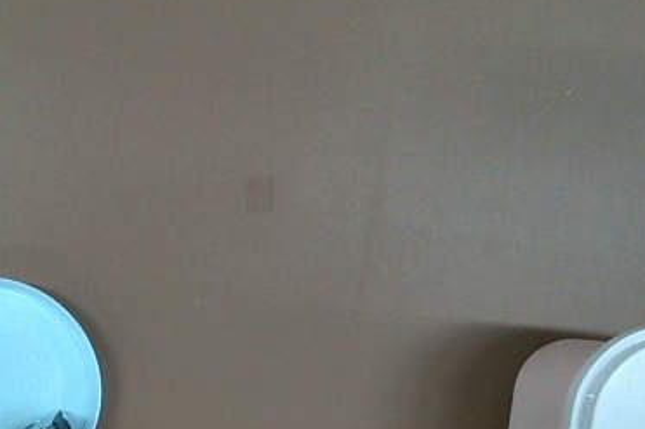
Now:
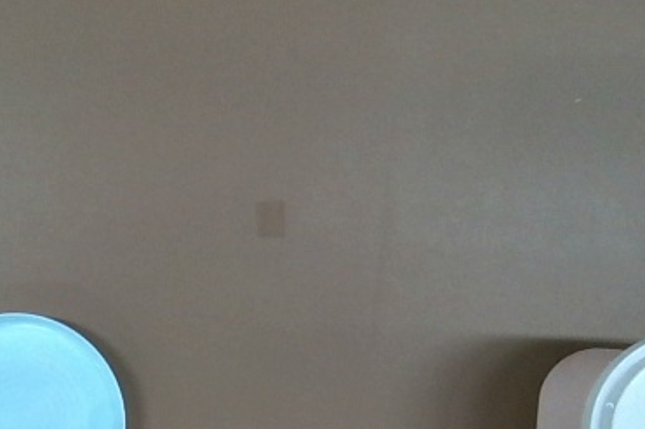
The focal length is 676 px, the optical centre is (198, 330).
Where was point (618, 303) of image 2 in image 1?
[594, 295]
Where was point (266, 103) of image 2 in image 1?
[261, 73]
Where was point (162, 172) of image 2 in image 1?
[150, 139]
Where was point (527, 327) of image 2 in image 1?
[507, 315]
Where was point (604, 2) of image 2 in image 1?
out of view
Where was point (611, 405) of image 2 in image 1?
[592, 395]
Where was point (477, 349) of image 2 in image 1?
[457, 335]
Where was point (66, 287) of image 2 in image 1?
[45, 253]
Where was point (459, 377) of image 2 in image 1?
[438, 362]
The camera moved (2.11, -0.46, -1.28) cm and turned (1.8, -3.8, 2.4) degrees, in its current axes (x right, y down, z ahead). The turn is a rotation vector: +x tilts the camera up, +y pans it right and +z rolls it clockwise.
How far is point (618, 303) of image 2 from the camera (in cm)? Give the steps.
Same point in image 1: (594, 295)
Lens distortion: small
Without the rotation = (594, 295) rotated by (-1.8, 3.8, -2.4) degrees = (655, 297)
Shift in x = 655 − 618 = 37 px
Pixels from centre = 655 − 198 = 457 px
Depth = (focal length × move right − pixels from centre × move ahead) ÷ shift = (676 × 2.11 − 457 × (-1.28)) ÷ 37 = (1426.36 − (-584.96)) ÷ 37 = 2011.32 ÷ 37 = 54.4 cm
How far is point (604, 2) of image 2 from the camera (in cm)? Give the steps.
Same point in image 1: out of view, so can't triangulate
Depth ≈ 53.3 cm
